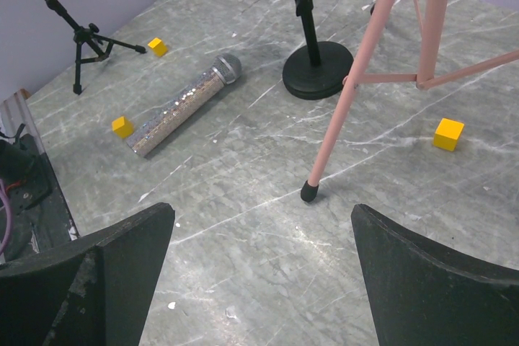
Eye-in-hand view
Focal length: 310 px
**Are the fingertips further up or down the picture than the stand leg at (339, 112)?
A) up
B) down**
B)

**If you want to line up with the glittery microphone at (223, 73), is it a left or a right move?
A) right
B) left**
B)

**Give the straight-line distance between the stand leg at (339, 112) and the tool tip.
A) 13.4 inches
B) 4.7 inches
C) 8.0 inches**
C)

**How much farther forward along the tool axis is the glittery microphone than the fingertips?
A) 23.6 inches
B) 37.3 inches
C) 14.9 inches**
C)

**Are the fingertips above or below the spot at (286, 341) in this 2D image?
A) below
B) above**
B)

